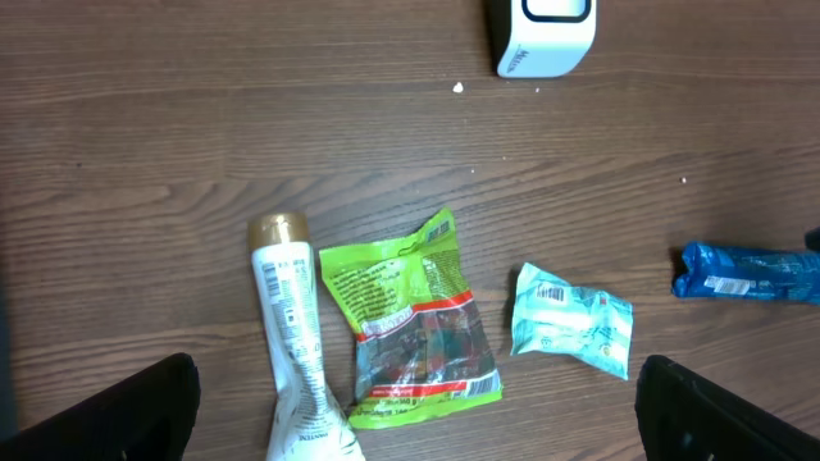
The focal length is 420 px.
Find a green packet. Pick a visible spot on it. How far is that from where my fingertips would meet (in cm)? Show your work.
Where the fingertips would meet: at (407, 379), depth ≈ 9.5 cm
Green packet: at (428, 375), depth ≈ 34.4 cm
Forward = object depth − fingertip depth = 34.4 − 9.5 = 24.9 cm
Right of the fingertips ≈ 1.5 cm
Down from the fingertips ≈ 8.5 cm
Total distance = √(forward² + right² + down²) = √(24.9² + 1.5² + 8.5²) = 26.4 cm
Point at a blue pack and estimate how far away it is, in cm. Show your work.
Pixel: (733, 273)
Edge pixels: (746, 297), (748, 249)
Span in pixels = √((748 − 746)² + (297 − 249)²) = 48 px
True span ≈ 5.1 cm
Distance = focal length × true span ÷ span in pixels = 420 × 5.1 ÷ 48 = 44.6 cm
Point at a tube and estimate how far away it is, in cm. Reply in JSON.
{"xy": [311, 433], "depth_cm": 29.9}
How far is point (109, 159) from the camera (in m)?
0.352
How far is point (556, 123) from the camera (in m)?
0.445
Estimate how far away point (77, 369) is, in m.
0.321
